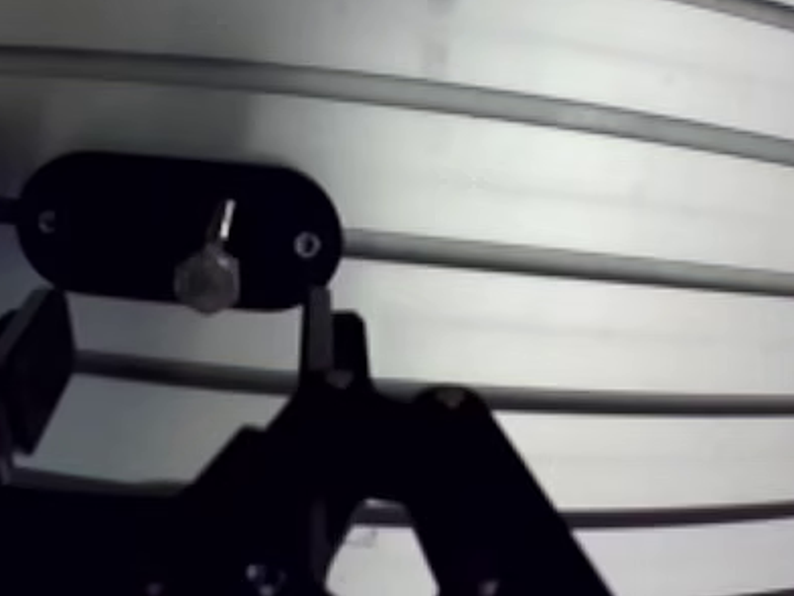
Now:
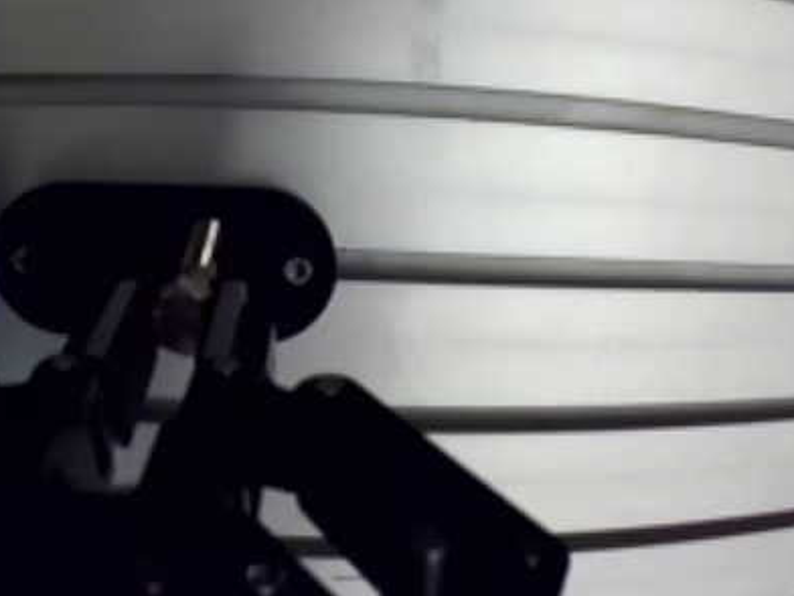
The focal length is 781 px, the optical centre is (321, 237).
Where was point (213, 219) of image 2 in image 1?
[230, 197]
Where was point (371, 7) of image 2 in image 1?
[387, 7]
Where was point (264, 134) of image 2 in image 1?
[281, 118]
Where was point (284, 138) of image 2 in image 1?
[299, 123]
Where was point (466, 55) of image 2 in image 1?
[472, 57]
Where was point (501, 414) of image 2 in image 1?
[486, 393]
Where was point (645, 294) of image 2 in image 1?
[624, 288]
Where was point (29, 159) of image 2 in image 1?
[59, 128]
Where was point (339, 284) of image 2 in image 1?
[343, 261]
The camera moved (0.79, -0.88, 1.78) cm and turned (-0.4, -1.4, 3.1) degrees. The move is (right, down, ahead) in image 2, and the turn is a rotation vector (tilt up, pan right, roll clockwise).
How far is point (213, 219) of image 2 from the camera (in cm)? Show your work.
Same point in image 1: (230, 197)
Lens distortion: small
Without the rotation = (230, 197) rotated by (0.4, 1.4, -3.1) degrees = (247, 196)
Parallax in x = 247 - 213 = 34 px
Pixels from centre = 247 - 321 = -74 px
Depth = (focal length * move right - pixels from centre * move ahead) / parallax = (781 * 0.79 - (-74) * 1.78) / 34 = (616.99 - (-131.72)) / 34 = 748.71 / 34 = 22.0 cm
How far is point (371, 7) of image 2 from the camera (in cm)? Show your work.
Same point in image 1: (387, 7)
Lens distortion: too large to triangulate
Depth: about 21.8 cm
